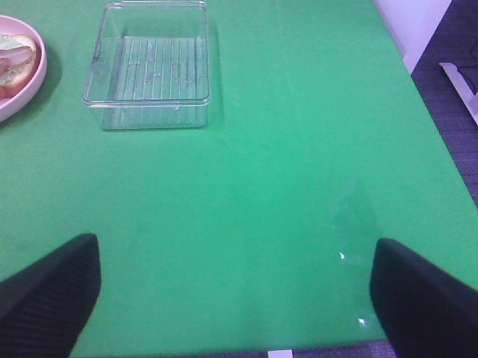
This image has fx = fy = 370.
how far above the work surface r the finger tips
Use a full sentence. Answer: The fingertips are 21.4 cm off the work surface.
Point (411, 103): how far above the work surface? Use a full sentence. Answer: Measured up from the work surface, point (411, 103) is at 0.0 cm.
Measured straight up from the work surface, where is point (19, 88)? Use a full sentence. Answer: Point (19, 88) is 1.5 cm above the work surface.
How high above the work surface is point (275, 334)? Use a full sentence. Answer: Point (275, 334) is 0.0 cm above the work surface.
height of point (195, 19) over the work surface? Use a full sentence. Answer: Relative to the work surface, the height of point (195, 19) is 2.0 cm.
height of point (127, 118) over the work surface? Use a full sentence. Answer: Measured up from the work surface, point (127, 118) is at 1.7 cm.
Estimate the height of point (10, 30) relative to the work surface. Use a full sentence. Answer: Measured up from the work surface, point (10, 30) is at 2.3 cm.
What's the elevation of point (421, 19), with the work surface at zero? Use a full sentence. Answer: Measured up from the work surface, point (421, 19) is at 3.6 cm.
